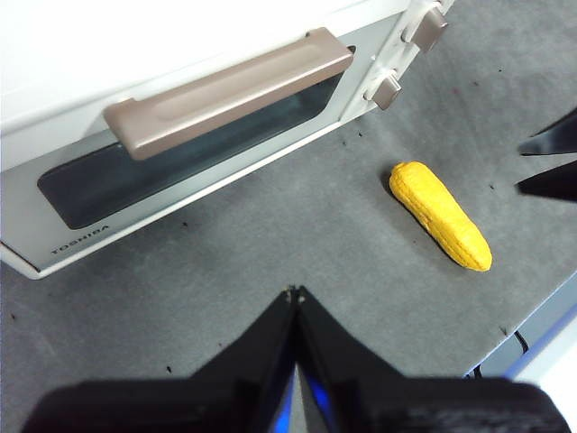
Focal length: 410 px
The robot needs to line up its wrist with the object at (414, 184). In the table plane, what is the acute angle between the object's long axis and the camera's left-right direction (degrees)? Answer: about 51°
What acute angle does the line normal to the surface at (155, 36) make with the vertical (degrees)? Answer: about 2°
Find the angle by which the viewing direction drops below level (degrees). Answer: about 64°
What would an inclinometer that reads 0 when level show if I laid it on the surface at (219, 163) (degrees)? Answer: about 87°
